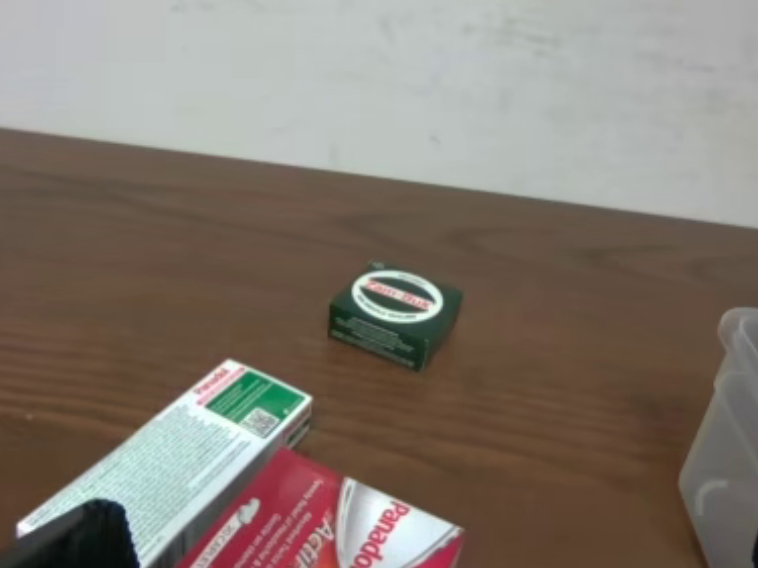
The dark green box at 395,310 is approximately 2.7 inches in width.
